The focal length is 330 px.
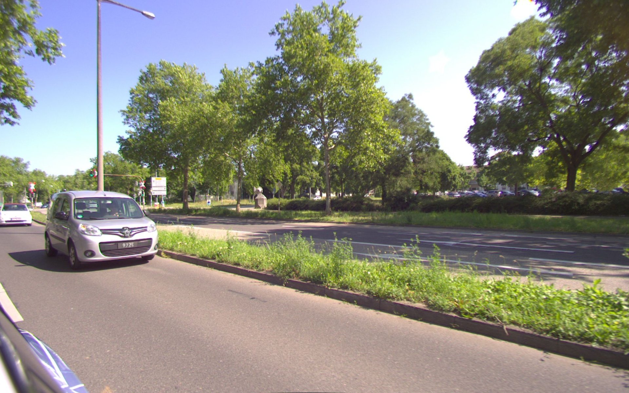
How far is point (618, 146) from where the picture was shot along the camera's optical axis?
86.5 ft

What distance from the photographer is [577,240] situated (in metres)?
11.0

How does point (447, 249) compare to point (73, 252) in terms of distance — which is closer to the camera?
point (73, 252)

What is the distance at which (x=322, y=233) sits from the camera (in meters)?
14.6

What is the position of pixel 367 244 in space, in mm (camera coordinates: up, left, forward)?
(-1525, -1835, 10382)

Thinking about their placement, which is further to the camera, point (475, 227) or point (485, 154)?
point (485, 154)

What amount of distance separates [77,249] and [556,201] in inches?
1010

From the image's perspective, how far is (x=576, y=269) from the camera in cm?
671

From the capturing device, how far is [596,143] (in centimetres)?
2500

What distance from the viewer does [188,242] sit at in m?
9.23

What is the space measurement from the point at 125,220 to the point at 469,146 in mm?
26183

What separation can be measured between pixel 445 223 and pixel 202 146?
69.5ft

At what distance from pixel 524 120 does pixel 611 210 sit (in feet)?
25.6

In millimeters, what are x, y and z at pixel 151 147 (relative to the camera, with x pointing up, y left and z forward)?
(5172, 17712, 36680)

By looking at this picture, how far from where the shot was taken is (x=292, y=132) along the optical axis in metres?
29.4

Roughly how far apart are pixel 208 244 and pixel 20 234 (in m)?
13.4

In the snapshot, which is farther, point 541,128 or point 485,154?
point 541,128

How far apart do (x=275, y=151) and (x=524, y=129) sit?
765 inches

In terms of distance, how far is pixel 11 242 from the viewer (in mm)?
12672

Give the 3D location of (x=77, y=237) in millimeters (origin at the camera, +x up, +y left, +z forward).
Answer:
(-969, 5431, 7662)

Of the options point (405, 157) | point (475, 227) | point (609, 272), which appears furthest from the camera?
point (405, 157)

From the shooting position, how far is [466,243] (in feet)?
34.7

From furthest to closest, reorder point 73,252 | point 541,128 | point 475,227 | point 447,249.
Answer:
point 541,128 → point 475,227 → point 447,249 → point 73,252
